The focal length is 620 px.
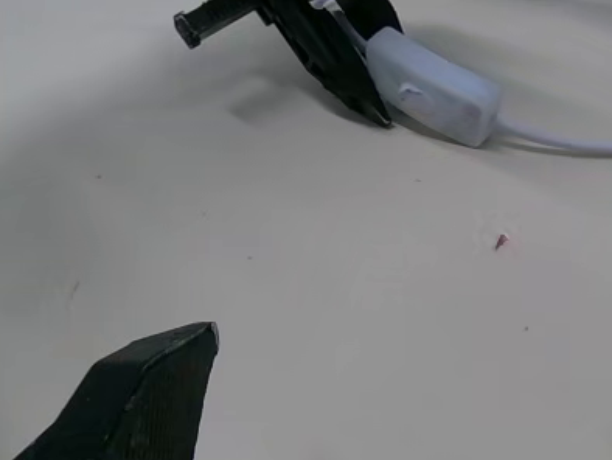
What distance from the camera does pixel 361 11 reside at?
26.4 centimetres

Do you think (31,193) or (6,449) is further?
(31,193)

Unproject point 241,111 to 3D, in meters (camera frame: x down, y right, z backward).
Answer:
(-0.056, -0.030, -0.300)

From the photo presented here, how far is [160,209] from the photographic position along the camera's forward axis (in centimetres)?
26.1

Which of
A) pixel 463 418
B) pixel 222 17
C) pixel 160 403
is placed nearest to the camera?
pixel 160 403

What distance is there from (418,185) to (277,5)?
103mm

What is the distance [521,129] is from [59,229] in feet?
0.64

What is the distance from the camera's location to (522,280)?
0.19 meters

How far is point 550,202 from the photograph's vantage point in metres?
0.21

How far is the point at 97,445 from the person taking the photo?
6.3cm

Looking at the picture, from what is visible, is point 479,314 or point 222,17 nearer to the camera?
point 479,314

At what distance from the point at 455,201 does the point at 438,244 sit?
0.02 meters

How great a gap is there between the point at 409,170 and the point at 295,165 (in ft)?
0.16

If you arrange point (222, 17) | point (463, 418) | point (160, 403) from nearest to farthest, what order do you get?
1. point (160, 403)
2. point (463, 418)
3. point (222, 17)

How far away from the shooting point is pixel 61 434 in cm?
6.5

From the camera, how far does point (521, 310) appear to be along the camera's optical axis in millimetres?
181

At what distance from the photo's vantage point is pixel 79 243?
0.26 m

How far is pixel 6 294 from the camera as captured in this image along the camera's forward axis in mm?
247

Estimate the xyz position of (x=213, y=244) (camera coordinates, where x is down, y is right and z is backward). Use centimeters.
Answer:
(0.6, -3.4, -23.7)

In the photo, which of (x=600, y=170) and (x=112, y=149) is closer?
(x=600, y=170)

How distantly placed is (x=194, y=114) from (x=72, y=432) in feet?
0.84

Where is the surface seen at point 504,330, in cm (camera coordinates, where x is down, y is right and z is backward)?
(3.0, 5.9, -17.7)

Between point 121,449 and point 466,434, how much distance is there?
0.366 ft
